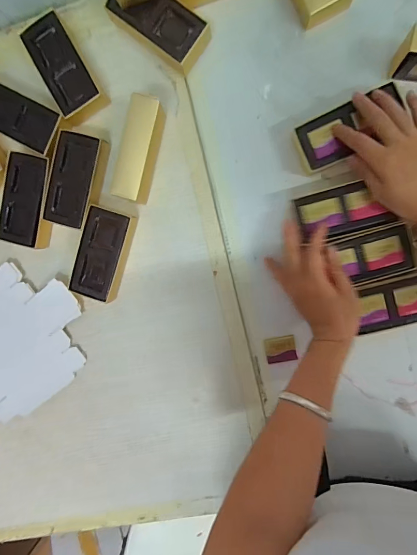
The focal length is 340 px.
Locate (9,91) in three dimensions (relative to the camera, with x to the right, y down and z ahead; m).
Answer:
(-0.244, -0.228, 0.422)

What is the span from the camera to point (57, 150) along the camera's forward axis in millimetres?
420

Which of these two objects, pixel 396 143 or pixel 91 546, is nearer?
pixel 396 143

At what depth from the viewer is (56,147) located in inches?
16.51

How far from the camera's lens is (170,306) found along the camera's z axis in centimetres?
45.8

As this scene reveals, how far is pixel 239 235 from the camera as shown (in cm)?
43.7

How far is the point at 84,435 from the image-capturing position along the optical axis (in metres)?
0.500

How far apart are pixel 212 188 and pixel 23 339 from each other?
334 mm

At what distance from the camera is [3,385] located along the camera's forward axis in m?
0.496

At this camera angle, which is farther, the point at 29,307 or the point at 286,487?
the point at 29,307

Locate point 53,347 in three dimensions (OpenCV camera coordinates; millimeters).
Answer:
(-214, 97, 476)

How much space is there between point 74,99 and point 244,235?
0.876 ft

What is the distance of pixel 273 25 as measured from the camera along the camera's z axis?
0.397m

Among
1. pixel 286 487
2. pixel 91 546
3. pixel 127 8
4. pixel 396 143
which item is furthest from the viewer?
pixel 91 546

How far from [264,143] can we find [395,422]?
38.5cm

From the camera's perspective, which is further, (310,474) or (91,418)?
(91,418)

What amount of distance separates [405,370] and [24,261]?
1.709 feet

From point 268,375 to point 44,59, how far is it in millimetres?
477

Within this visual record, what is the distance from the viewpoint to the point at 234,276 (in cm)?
44.3

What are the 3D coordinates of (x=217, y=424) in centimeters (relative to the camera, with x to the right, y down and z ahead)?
(1.2, 19.8, 46.4)

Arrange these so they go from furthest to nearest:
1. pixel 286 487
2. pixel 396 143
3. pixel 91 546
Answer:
pixel 91 546 > pixel 396 143 > pixel 286 487

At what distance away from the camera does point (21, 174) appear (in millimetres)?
425

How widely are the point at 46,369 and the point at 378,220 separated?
46.9 centimetres
